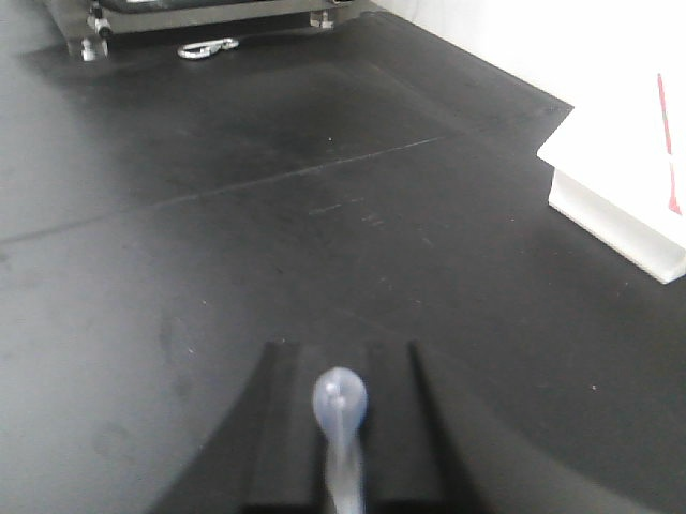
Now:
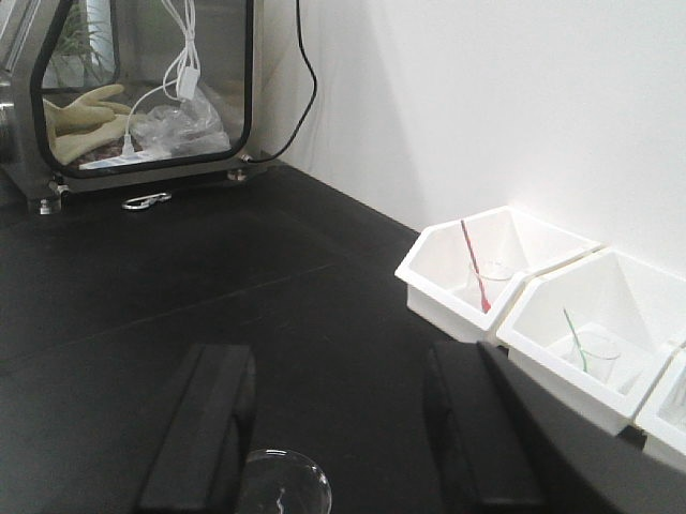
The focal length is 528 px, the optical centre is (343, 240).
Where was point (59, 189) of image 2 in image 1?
[97, 24]
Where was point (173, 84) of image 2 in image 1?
out of view
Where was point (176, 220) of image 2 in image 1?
[241, 72]
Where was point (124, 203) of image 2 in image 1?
[181, 50]
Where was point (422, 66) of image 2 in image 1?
out of view
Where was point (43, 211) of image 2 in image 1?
[86, 56]
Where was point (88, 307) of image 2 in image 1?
[119, 177]
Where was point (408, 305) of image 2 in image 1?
[551, 201]
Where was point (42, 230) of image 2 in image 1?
[81, 78]
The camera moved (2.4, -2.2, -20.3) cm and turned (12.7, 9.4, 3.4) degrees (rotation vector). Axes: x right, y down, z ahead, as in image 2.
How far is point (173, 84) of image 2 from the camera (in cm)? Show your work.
Match in image 1: out of view, so can't triangulate
Depth by eye ≈ 102.0 cm
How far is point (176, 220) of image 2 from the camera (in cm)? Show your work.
Match in image 1: (241, 72)
Lens distortion: small
Corrected for the turn = (241, 72) rotated by (-12.7, -9.4, -3.4) degrees = (147, 198)
Disparity in x = 147 - 176 = -29 px
Pixels from centre = 147 - 343 = -196 px
Depth = (focal length · move right - pixels from centre · move ahead) / disparity = (528 · 2.4 - (-196) · (-20.3)) / (-29) = (1267.2 - 3978.8) / (-29) = -2711.6 / (-29) = 93.5 cm
